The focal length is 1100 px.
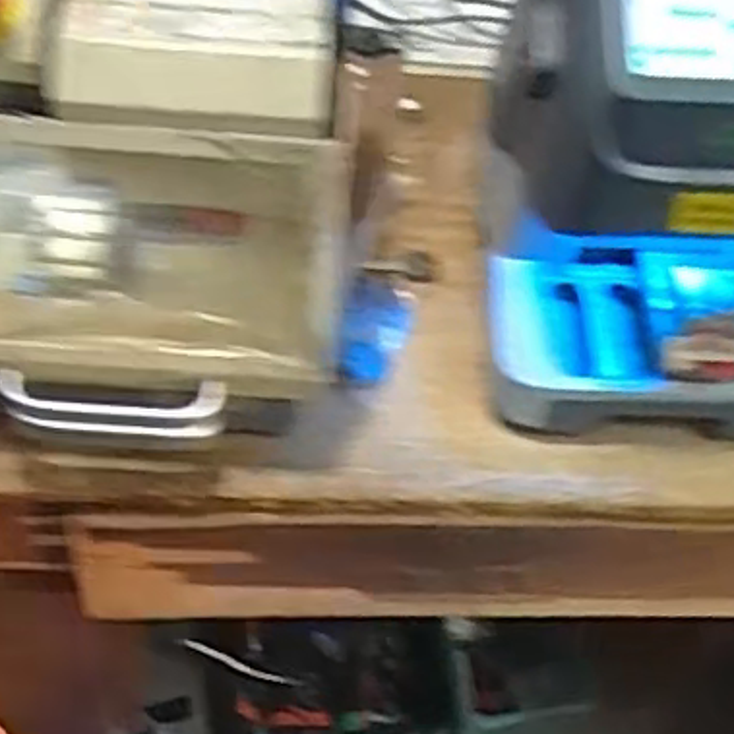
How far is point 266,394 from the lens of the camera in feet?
2.26

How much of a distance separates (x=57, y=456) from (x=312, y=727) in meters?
0.73

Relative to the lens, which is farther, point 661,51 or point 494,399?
point 494,399

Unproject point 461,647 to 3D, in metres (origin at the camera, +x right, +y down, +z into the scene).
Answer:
(0.116, 0.345, 1.372)

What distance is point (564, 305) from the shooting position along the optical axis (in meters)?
0.81

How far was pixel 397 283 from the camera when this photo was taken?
0.84 meters

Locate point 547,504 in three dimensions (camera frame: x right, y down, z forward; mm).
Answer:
(118, 91, 738)

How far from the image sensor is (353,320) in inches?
30.64

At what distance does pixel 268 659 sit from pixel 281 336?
31.09 inches

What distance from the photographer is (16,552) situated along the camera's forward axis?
81.6 cm

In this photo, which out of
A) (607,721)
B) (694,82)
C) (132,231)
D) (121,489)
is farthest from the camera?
(607,721)

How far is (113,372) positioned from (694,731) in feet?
2.83

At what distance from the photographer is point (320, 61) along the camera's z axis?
0.62 m

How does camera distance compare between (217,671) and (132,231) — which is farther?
(217,671)

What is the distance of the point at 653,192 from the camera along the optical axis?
63.4 cm

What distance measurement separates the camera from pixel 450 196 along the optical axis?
0.89 metres

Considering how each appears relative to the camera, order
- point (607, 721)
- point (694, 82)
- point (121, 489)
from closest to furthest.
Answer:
point (694, 82) → point (121, 489) → point (607, 721)

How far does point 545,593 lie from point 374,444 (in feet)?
0.57

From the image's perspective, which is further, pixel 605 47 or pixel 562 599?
pixel 562 599

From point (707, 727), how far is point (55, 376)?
0.88 m

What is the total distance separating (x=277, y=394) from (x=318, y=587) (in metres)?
0.18

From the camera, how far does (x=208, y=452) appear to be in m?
0.72

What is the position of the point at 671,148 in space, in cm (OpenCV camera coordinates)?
(16.5, -11.9, 61.0)
